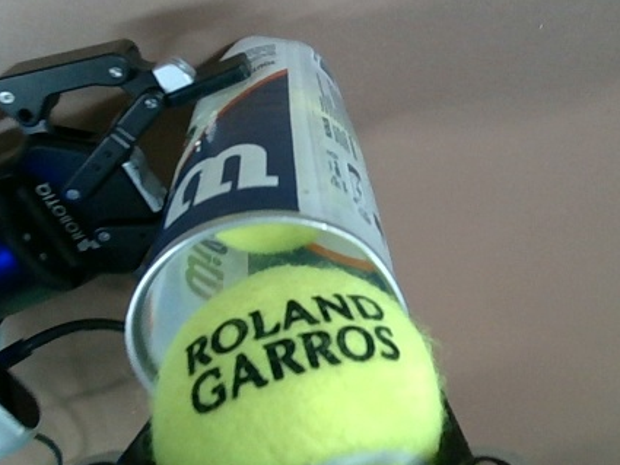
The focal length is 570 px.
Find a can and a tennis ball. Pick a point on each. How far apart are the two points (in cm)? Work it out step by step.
Can: pixel (273, 153), depth ≈ 16.7 cm
Tennis ball: pixel (299, 400), depth ≈ 10.7 cm
Difference across the image ≈ 5.4 cm
Depth difference = 16.7 − 10.7 = 6.0 cm
Straight-line distance = √(difference across the image² + depth difference²) = √(5.4² + 6.0²) = 8.1 cm
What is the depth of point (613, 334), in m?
0.461
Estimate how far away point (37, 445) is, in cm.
43.4
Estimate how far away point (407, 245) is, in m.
0.397
